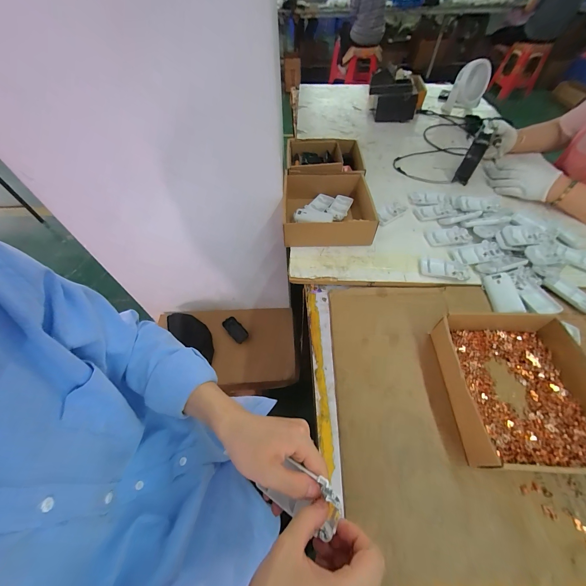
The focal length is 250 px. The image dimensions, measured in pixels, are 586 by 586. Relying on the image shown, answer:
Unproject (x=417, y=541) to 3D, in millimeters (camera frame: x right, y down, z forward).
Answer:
(148, 296, 302)

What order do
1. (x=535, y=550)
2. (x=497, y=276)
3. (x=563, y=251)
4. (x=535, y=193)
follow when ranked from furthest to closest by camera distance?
(x=535, y=193), (x=563, y=251), (x=497, y=276), (x=535, y=550)

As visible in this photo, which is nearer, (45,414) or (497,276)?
(45,414)

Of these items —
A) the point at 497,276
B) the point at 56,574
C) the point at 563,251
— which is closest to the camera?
the point at 56,574

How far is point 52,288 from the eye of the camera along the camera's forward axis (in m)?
0.249

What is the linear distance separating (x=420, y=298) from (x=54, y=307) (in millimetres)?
556

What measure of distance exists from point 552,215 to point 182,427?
92.5cm

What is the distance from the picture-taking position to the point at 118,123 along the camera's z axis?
493 mm

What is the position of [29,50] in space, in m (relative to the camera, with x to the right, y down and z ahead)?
(-0.418, -0.384, 0.401)

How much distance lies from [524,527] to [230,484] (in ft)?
1.242

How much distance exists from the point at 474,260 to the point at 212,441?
0.617 metres

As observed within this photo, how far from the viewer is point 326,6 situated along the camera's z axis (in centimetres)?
167.0

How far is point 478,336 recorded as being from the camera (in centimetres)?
43.3

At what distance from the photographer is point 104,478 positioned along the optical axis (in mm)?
283

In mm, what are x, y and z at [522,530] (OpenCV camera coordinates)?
(275, 285, 304)

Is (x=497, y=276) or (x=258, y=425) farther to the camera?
(x=497, y=276)

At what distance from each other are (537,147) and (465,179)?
1.111 feet

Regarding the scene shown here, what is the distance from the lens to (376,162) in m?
0.769

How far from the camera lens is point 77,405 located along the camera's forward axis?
265 millimetres

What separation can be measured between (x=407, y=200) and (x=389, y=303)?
324 millimetres

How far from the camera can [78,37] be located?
15.09 inches

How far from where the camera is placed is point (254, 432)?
0.281m

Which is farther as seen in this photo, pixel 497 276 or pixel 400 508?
pixel 497 276
